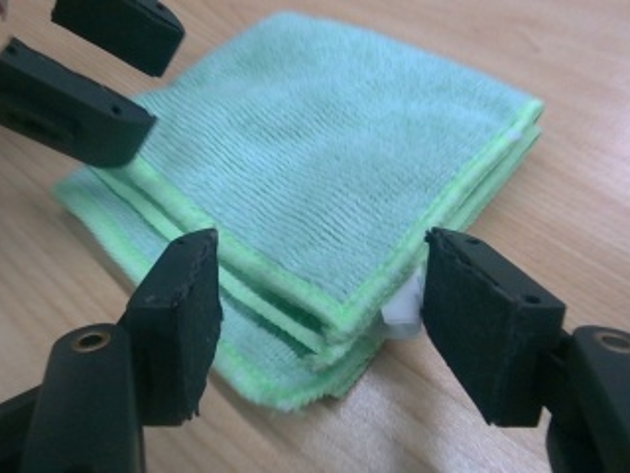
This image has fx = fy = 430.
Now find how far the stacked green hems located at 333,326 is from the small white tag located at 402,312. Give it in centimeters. About 1.9 cm
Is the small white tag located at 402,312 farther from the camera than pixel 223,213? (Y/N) N
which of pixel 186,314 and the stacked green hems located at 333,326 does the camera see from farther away The stacked green hems located at 333,326
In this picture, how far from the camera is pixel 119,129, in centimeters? About 11.5 cm
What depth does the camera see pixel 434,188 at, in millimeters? About 127 mm
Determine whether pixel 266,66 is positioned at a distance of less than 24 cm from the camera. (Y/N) Y
